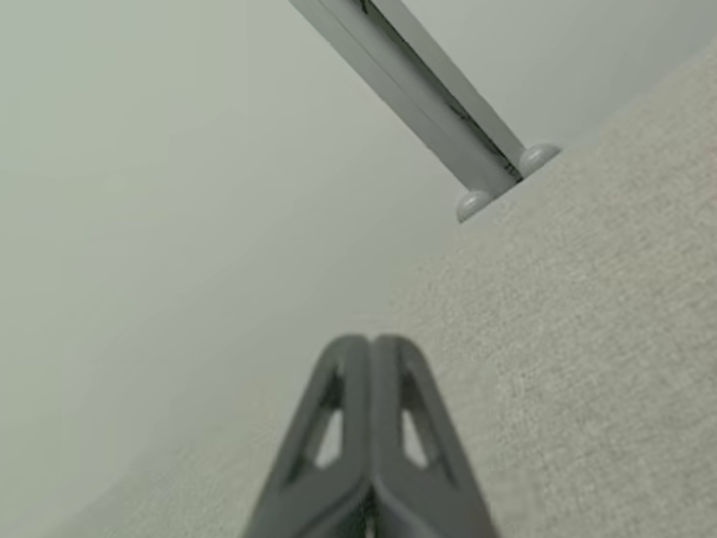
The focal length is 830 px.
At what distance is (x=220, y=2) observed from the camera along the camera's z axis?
2.228ft

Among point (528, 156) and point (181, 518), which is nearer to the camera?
point (181, 518)

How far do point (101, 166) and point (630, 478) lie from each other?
64.0cm

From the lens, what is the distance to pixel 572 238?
345 mm

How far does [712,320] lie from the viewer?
0.817ft

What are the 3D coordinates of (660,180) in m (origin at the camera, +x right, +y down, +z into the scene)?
(0.121, -0.036, 0.328)

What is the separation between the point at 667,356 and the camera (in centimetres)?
25.2

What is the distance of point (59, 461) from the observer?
981mm

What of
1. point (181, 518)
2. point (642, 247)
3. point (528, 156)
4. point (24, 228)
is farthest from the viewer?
point (24, 228)

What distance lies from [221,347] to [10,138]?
0.939 feet

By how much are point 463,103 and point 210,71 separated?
8.53 inches

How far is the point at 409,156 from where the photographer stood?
741 millimetres

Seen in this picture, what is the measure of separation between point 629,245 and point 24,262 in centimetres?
67.6

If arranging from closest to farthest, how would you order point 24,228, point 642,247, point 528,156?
1. point 642,247
2. point 528,156
3. point 24,228

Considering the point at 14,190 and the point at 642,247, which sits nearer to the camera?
the point at 642,247

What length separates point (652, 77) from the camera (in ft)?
2.251

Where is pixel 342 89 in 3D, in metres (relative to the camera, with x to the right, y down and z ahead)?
(-0.013, -0.154, 0.712)

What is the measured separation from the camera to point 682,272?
0.901 ft

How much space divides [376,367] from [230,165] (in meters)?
0.683

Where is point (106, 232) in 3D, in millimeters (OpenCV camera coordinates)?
(-242, -36, 802)

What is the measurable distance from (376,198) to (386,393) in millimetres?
683

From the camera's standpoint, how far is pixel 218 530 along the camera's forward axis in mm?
385
